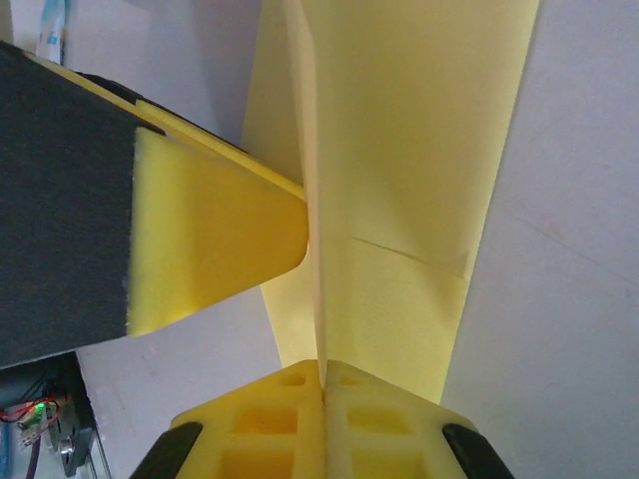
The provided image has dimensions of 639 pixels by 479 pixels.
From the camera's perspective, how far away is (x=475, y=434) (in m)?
0.061

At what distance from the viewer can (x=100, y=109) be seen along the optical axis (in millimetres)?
61

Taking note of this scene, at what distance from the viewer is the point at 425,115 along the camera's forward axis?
0.092m

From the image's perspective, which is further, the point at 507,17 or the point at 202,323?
the point at 202,323

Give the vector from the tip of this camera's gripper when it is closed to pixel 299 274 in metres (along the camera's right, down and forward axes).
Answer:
(-0.007, -0.022, 0.031)

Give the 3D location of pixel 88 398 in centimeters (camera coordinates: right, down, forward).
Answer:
(-18.0, 12.5, 30.4)

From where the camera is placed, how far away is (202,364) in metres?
0.174

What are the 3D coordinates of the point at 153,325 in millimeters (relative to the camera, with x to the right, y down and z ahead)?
(-29, 15, 69)

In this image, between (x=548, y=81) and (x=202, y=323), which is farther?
(x=202, y=323)

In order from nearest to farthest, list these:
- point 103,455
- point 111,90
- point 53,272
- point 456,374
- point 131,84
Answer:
point 53,272, point 456,374, point 111,90, point 131,84, point 103,455

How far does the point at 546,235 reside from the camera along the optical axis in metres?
0.075

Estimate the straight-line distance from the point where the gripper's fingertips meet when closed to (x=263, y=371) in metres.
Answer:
0.054

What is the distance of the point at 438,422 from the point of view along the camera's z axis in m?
0.064

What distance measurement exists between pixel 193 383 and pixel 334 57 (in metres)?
0.149

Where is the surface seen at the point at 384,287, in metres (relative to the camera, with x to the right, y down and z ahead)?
(0.017, 0.012, 0.101)

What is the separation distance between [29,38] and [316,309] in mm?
515

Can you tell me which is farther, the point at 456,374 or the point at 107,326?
the point at 456,374

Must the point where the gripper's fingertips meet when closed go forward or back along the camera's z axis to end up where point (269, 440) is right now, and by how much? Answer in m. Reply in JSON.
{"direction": "back", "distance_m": 0.034}

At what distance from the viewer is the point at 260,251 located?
0.270 feet

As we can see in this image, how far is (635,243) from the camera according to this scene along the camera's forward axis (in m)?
0.066

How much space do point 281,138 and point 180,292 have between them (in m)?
0.076

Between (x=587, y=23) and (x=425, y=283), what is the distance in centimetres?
5.9

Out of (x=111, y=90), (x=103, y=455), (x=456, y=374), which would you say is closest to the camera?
(x=456, y=374)

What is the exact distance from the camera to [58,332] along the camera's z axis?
0.216ft

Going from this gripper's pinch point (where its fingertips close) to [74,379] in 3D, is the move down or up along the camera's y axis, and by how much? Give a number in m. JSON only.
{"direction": "down", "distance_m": 0.080}

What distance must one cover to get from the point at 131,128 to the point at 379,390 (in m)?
0.064

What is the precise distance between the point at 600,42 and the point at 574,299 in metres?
0.046
